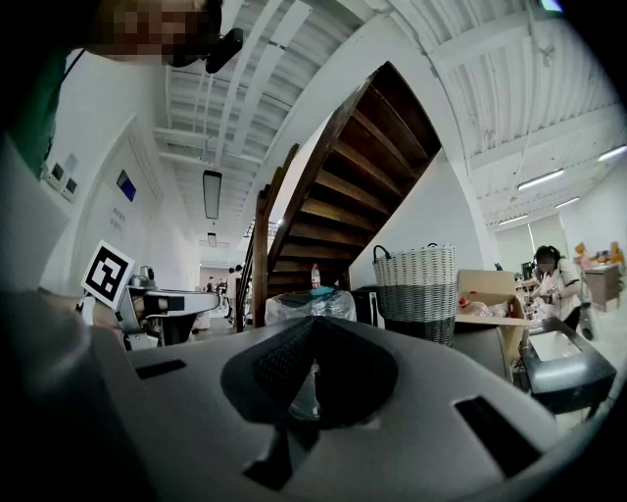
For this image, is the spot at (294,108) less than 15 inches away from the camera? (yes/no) No.
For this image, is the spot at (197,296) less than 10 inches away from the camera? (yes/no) Yes.
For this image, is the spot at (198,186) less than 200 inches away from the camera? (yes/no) Yes.
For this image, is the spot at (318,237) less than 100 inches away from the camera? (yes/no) Yes.
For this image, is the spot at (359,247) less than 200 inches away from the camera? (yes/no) Yes.
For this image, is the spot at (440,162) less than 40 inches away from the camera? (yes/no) No.
